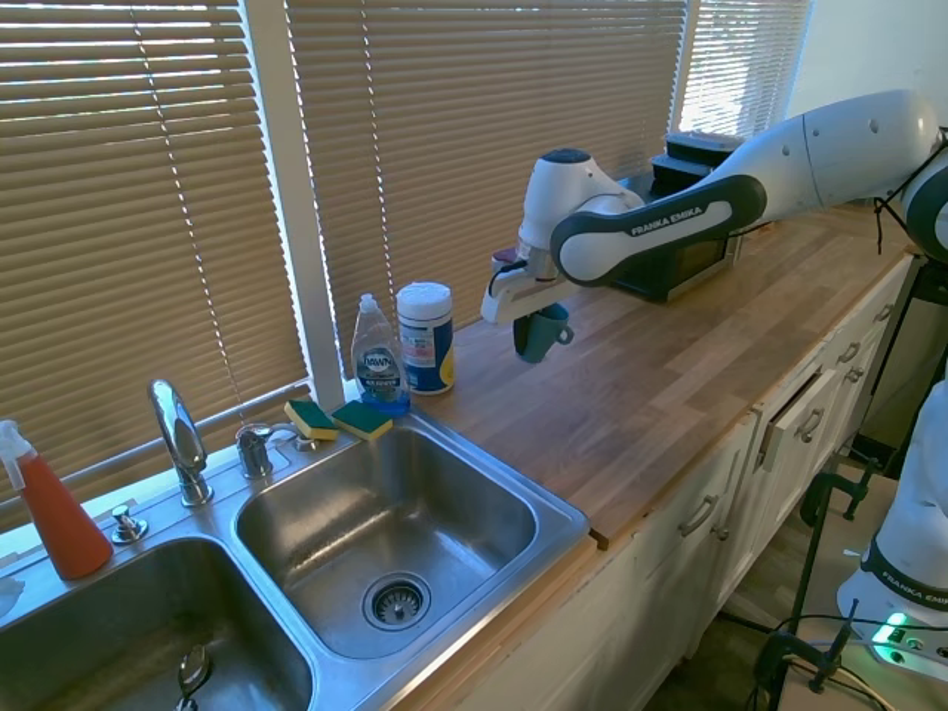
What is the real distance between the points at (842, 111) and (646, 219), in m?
0.22
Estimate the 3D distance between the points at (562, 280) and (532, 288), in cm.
6.9
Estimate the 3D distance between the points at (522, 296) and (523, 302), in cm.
1.4
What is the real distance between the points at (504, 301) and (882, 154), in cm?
49.0
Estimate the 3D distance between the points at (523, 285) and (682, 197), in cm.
28.7
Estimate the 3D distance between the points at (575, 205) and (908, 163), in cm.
37.9
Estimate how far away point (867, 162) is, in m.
0.62
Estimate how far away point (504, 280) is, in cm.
88.9
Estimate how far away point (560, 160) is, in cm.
81.0
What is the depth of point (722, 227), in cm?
68.4
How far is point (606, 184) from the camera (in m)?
0.81
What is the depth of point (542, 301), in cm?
96.8
